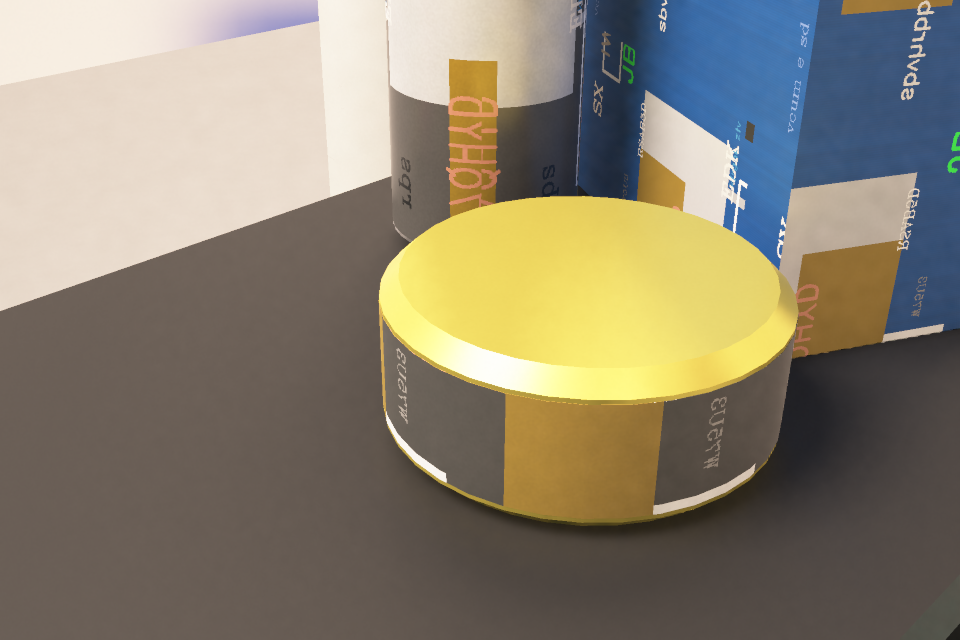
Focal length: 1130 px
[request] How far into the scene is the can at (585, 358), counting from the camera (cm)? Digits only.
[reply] 20.1
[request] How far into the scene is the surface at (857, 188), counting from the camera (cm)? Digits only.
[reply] 25.0
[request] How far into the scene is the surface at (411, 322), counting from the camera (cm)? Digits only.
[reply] 21.5
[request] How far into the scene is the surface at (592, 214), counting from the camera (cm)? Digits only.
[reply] 25.6
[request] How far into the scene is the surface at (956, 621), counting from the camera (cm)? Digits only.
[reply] 21.5
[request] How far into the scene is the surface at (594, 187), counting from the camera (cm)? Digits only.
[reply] 34.8
